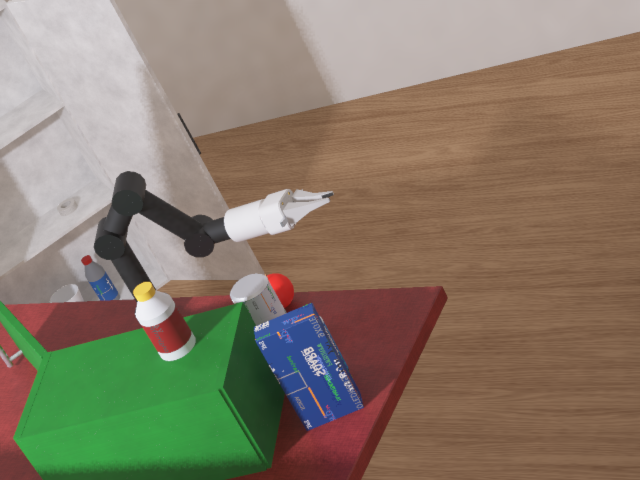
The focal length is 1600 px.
The box at pixel (308, 366) has a depth from the camera of 2.34 m.
The range from the camera to the spot at (71, 443) is 2.38 m.
Measured from the camera, the bottle at pixel (163, 322) is 2.34 m away.
